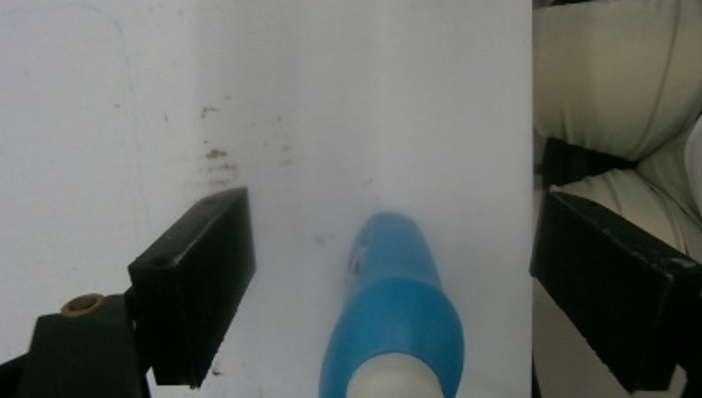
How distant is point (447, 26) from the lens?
11.04 inches

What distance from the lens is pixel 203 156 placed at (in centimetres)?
30.3

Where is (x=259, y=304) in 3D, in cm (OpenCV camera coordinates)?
(-7.3, 8.5, 31.5)

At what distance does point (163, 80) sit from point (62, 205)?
131 millimetres

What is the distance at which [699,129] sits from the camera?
0.364 metres

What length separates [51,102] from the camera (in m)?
0.304

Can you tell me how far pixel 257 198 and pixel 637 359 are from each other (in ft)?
0.875

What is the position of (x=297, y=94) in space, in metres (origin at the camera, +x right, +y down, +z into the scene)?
(-0.040, -0.077, 0.293)

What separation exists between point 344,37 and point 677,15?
33.2 cm

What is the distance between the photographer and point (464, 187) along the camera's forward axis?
29.5 cm

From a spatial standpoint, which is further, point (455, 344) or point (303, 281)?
point (303, 281)

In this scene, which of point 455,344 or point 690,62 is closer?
point 455,344

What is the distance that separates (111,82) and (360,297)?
0.272 m

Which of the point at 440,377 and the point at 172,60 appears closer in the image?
the point at 440,377

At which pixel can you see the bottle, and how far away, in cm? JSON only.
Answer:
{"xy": [397, 315], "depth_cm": 14.0}

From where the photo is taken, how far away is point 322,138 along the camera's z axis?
0.296 metres

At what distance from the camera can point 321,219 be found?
30.3 centimetres

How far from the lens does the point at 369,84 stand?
289 mm
